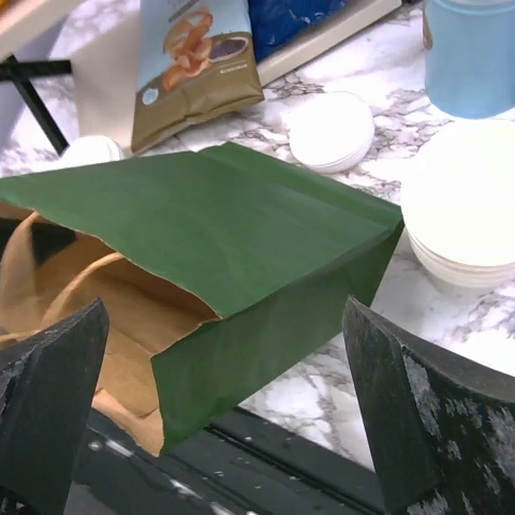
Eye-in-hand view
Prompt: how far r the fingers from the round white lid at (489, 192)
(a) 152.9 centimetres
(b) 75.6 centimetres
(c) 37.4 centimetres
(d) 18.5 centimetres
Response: (d) 18.5 centimetres

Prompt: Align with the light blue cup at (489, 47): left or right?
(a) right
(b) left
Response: (a) right

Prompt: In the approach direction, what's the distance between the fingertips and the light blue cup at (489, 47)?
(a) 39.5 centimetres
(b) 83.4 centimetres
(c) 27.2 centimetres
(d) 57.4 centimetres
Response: (c) 27.2 centimetres

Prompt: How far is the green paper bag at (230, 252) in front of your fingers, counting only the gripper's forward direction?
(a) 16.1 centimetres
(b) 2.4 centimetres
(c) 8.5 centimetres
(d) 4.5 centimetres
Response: (c) 8.5 centimetres

